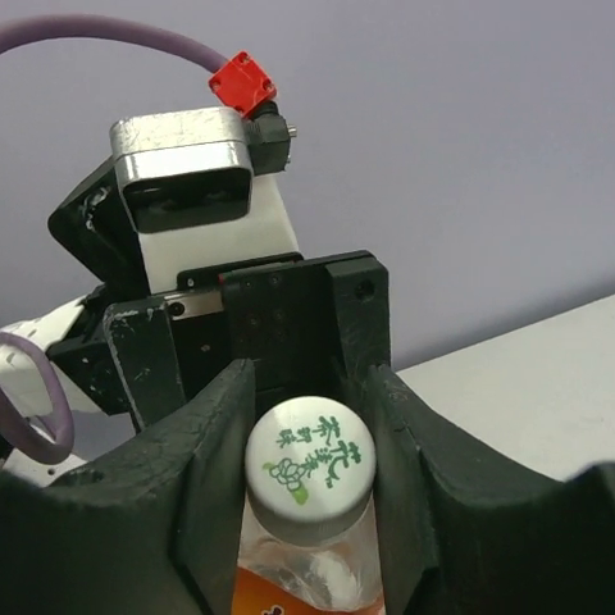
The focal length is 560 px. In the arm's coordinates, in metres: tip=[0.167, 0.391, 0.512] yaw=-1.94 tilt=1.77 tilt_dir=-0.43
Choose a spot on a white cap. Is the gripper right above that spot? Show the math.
White cap: at (311, 445)
Spot straight below the gripper: below the picture
Offset right in the picture ≈ 0.003 m
Offset up in the picture ≈ -0.030 m, after correcting for the viewing angle (in raw pixels, the point is above the landing spot)
Picture right, in the arm's axes = (cos(yaw), sin(yaw)) = (cos(-1.94), sin(-1.94)) = (-0.361, -0.933)
Picture up, in the arm's axes = (-sin(yaw), cos(yaw)) = (0.933, -0.361)
Move = offset right * picture right + offset up * picture up = 0.003 * (-0.361, -0.933) + (-0.030) * (0.933, -0.361) = (-0.029, 0.008) m
Goal = tip + move = (0.167, 0.391) + (-0.029, 0.008) = (0.138, 0.399) m
Distance to move = sqrt((-0.029)^2 + 0.008^2) = 0.030 m
Lined up (within 0.02 m)? 0.030 >= 0.02, so no
